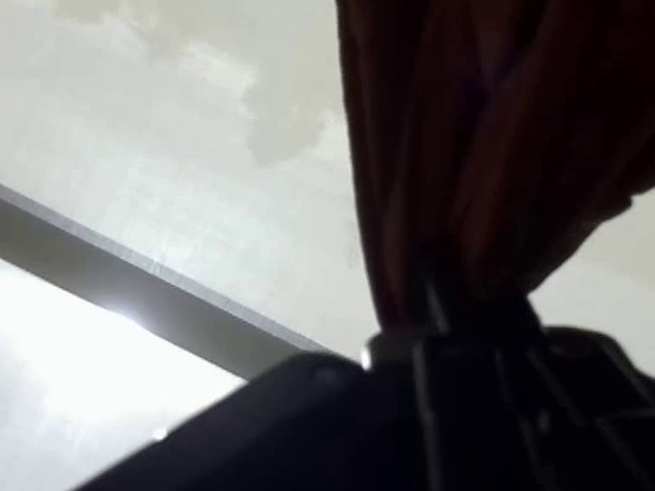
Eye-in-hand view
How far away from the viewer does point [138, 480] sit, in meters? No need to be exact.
0.10
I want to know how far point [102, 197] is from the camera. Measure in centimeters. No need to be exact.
106
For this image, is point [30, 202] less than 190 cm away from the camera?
Yep.
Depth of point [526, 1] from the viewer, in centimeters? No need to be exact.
14
